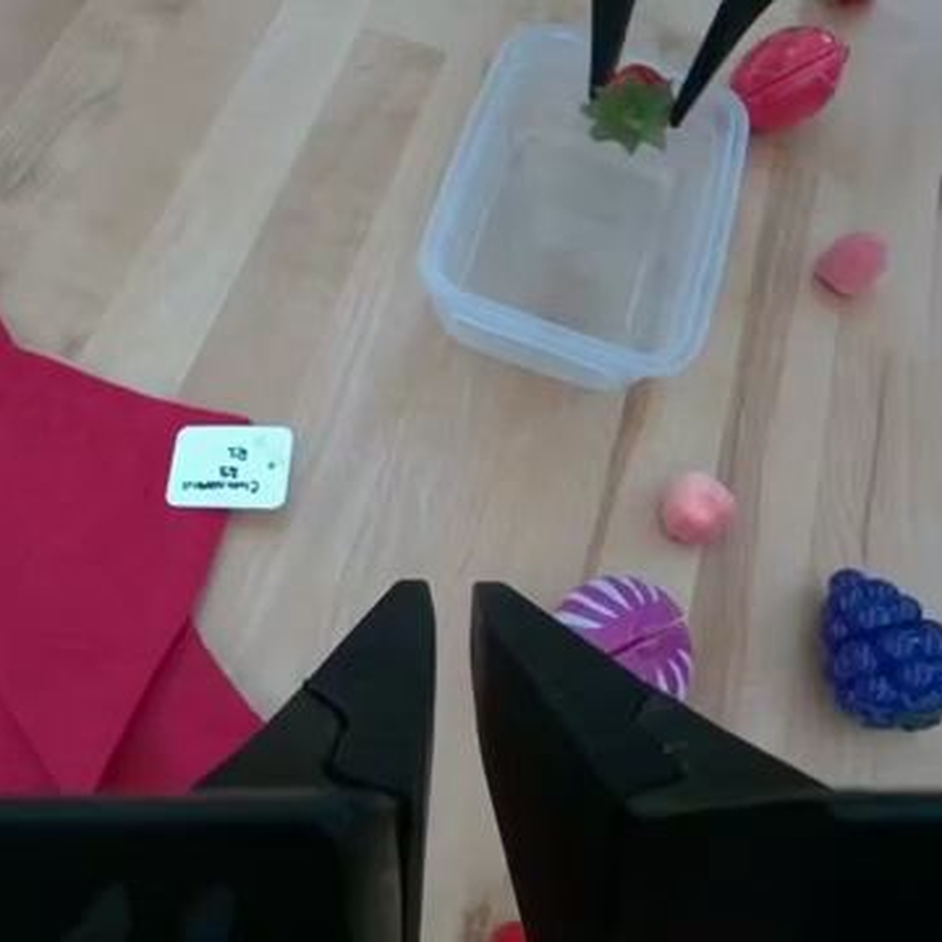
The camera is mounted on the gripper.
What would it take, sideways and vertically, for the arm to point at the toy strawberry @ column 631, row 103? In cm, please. right by 9 / up by 8
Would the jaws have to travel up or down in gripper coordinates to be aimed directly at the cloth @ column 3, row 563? down
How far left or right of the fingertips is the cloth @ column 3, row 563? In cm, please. left by 15
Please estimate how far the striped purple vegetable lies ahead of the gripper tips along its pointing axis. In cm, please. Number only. 17
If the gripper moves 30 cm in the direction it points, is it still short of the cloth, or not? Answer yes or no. no
